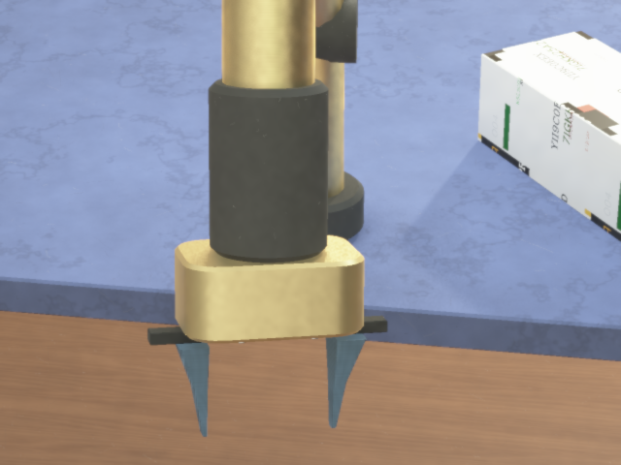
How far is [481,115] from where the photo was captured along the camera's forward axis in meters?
1.544

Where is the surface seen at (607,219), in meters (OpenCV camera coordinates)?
(0.226, -0.010, 1.416)

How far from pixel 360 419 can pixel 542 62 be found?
1018mm

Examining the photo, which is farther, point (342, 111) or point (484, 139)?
point (484, 139)

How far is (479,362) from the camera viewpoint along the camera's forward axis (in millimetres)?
2557

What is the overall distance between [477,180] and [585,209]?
0.327 ft

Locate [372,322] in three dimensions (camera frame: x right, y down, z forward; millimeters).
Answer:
(29, 43, 891)

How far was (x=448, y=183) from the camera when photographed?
149.3cm

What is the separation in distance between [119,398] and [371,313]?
1202mm

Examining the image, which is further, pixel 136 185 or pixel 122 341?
pixel 122 341

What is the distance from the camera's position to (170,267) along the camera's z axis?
1.379m

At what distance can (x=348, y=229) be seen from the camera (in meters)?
1.403

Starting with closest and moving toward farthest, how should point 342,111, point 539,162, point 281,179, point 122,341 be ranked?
point 281,179, point 342,111, point 539,162, point 122,341

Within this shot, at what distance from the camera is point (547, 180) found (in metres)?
1.478

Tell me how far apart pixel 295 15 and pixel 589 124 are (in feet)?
2.006

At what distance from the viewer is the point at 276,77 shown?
2.750 feet

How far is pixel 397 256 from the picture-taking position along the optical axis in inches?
54.81

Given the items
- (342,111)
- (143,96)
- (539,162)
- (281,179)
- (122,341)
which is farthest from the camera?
(122,341)

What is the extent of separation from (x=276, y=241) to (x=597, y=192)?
2.029ft

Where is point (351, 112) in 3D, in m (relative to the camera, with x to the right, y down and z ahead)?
(0.036, -0.103, 1.607)

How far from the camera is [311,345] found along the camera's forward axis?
2.597 metres

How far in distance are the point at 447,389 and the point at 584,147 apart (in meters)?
1.114
